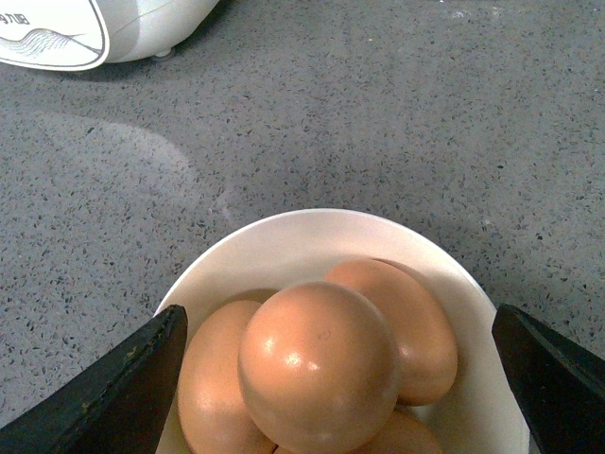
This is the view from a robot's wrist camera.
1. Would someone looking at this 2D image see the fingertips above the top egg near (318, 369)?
Yes.
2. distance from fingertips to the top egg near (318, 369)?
Something like 24 mm.
